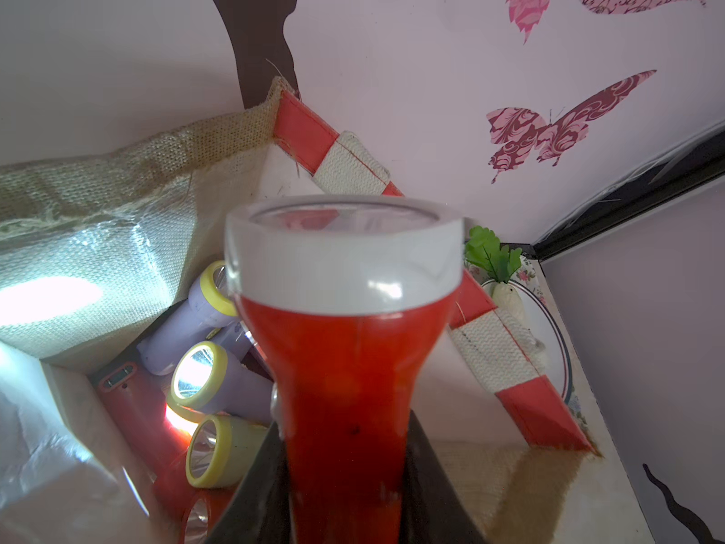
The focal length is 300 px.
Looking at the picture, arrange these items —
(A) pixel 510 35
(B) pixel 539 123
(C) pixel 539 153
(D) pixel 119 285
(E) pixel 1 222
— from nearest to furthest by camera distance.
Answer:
(E) pixel 1 222
(D) pixel 119 285
(A) pixel 510 35
(B) pixel 539 123
(C) pixel 539 153

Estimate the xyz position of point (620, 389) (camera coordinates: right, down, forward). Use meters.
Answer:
(0.468, 0.201, 0.602)

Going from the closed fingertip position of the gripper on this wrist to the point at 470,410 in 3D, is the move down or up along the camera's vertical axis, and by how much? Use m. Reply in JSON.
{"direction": "down", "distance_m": 0.035}

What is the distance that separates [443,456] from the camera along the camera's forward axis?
0.215 m

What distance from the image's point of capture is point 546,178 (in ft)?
1.695

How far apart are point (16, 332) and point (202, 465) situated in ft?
0.465

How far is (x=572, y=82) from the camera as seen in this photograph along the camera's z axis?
34.5 centimetres

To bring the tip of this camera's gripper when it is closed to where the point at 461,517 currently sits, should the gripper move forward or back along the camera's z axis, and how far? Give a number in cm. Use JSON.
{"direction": "back", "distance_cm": 3.4}

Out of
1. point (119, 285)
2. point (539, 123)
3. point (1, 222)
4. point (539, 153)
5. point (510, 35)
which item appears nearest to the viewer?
point (1, 222)

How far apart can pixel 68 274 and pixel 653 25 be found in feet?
1.639

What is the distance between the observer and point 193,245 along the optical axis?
19.6cm

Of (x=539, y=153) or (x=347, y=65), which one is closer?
(x=347, y=65)

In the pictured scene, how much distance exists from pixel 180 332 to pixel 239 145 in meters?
0.160

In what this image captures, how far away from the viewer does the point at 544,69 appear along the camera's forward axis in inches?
12.54

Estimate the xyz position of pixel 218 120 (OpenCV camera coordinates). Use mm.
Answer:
(-67, -66, 134)

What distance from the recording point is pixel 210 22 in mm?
205

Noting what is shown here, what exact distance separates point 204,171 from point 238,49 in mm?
138

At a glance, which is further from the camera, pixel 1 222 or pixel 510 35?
pixel 510 35

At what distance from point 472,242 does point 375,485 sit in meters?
0.485

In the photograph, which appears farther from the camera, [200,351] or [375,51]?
[375,51]

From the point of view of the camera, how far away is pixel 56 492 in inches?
4.13

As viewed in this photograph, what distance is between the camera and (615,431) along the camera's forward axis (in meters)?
0.608

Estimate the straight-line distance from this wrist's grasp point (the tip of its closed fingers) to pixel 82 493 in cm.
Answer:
11.1

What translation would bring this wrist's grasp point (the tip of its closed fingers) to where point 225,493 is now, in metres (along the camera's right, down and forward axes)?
(-0.094, 0.105, 0.124)

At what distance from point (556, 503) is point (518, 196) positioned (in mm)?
490

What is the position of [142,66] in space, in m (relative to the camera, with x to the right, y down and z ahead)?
(-0.171, -0.149, 0.217)

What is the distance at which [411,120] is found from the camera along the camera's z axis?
33.5 centimetres
